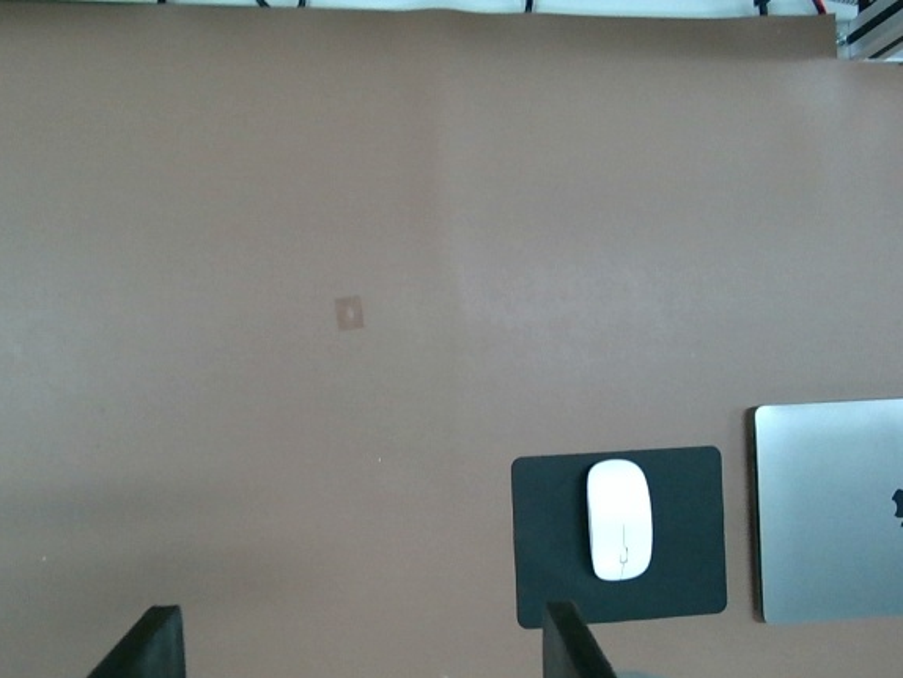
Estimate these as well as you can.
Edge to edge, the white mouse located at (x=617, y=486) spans 6 centimetres.
